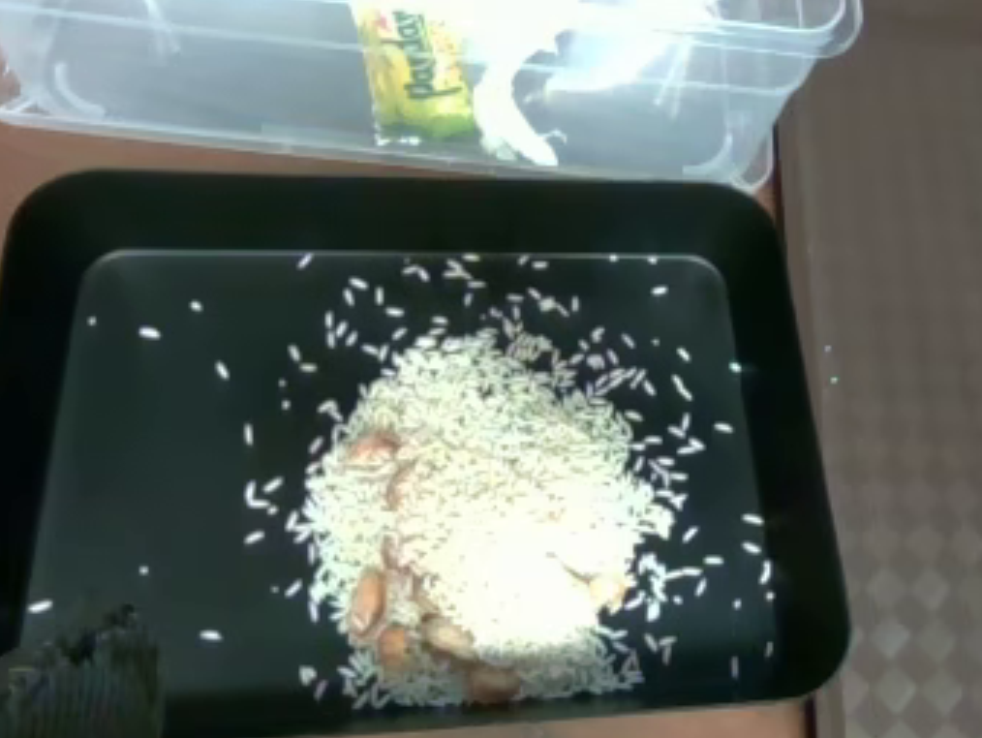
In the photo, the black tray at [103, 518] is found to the left of the gripper.
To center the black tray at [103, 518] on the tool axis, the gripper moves 16.4 cm left and 12.7 cm down.
